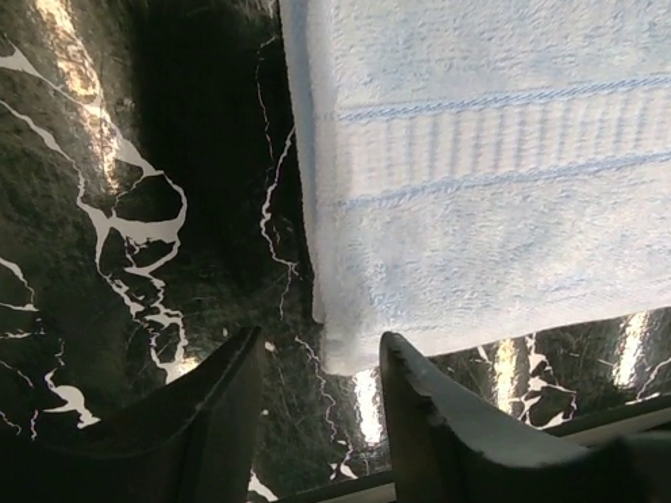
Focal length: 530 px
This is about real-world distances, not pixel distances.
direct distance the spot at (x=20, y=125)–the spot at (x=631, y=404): 250 mm
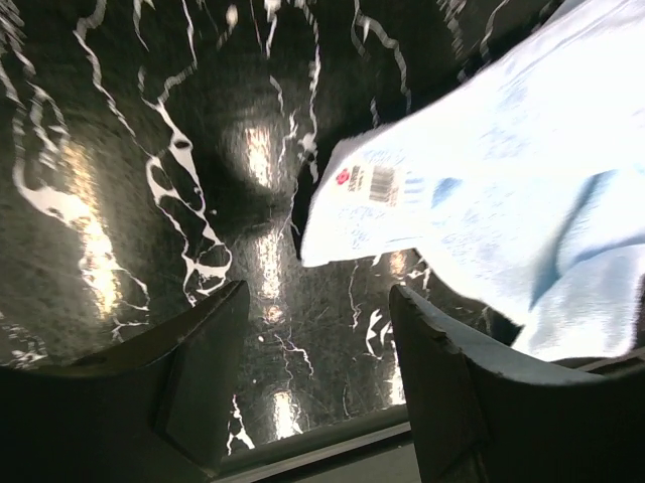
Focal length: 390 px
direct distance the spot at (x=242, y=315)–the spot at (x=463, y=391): 88 mm
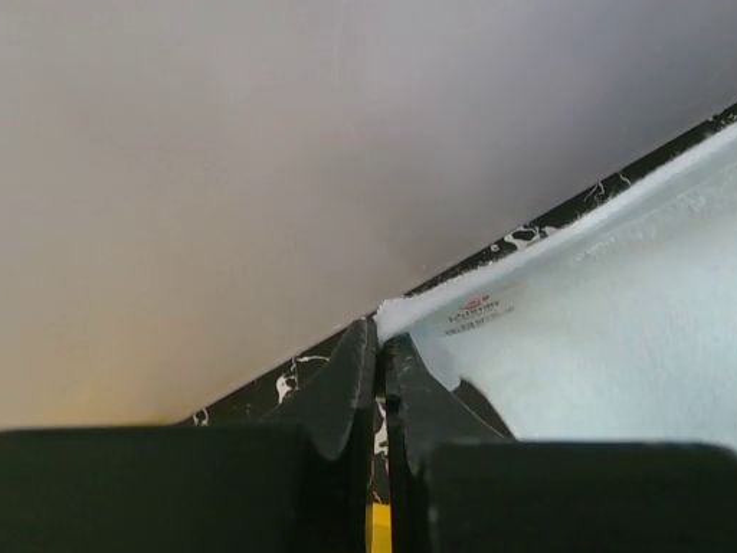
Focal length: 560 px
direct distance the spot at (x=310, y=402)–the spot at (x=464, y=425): 25 mm
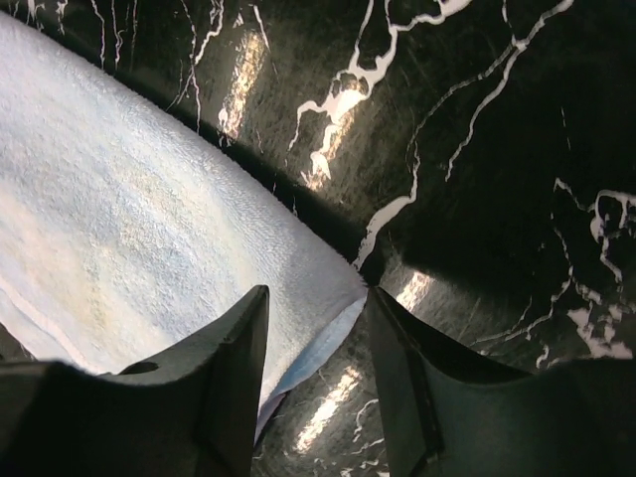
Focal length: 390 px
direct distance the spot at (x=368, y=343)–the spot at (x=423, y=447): 119 mm
